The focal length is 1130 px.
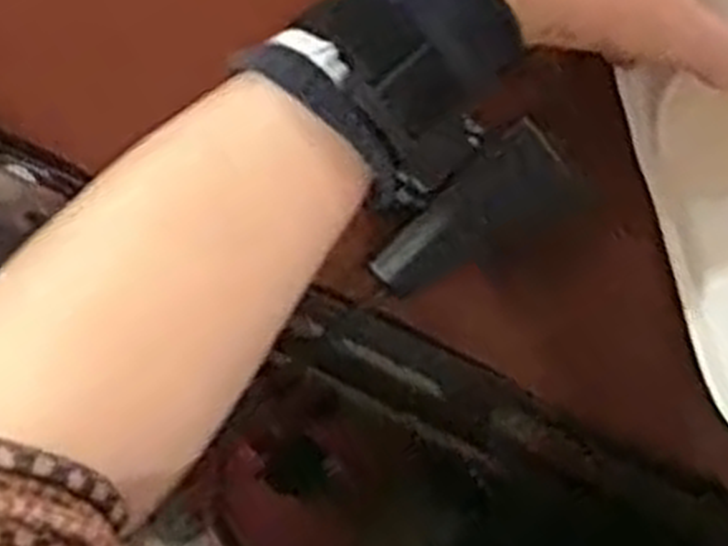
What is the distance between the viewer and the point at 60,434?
286 millimetres

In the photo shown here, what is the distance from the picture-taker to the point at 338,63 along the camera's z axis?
31.1 cm

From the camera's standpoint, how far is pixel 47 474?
26.9 centimetres

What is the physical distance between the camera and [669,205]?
0.410m

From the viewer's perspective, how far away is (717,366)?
37.7 cm

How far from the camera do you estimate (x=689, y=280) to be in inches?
15.54

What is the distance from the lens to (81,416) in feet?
0.949
